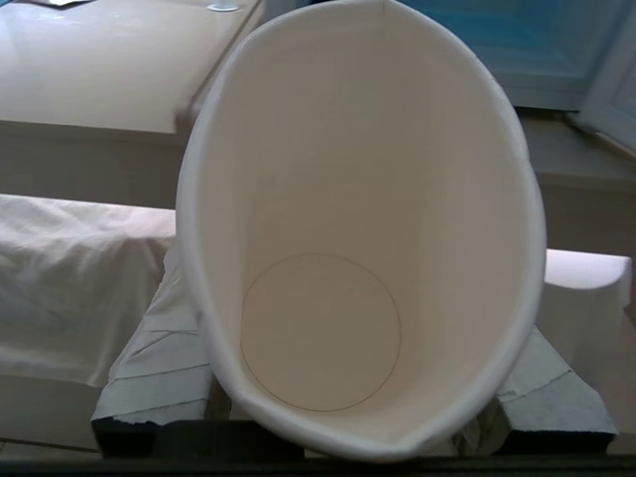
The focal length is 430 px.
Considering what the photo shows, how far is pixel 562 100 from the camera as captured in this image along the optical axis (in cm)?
49.8

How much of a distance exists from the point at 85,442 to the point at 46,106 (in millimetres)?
844

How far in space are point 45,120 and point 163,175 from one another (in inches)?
5.05

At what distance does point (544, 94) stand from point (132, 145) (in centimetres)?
45.1

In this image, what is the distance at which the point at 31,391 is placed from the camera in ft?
2.695

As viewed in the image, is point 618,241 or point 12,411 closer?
point 618,241

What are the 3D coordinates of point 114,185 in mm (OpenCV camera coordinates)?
(-230, -60, 471)

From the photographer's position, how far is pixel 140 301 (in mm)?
721

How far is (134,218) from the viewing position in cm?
73.8

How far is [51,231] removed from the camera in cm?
74.3

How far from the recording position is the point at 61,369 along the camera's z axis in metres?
0.752

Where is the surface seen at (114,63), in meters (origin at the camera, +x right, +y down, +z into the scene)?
(-0.270, -0.232, 0.552)

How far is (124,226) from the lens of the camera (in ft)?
2.379

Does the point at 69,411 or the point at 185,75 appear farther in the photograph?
the point at 69,411

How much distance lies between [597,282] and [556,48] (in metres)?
0.359

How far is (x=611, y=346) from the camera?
2.512ft

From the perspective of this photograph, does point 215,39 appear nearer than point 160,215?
Yes
